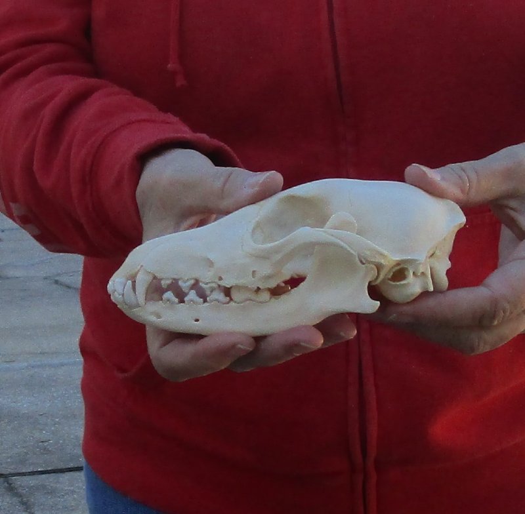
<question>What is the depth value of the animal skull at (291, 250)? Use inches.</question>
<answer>The camera is 25 inches from the animal skull at (291, 250).</answer>
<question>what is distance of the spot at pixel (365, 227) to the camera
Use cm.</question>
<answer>The depth is 62 centimetres.</answer>
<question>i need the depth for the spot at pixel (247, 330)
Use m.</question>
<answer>About 0.62 metres.</answer>
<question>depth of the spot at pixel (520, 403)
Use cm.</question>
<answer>It's 74 centimetres away.</answer>
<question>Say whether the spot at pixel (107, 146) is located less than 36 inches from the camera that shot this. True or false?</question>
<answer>true</answer>
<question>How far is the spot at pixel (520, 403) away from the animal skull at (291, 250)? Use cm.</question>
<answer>My estimate is 20 centimetres.</answer>
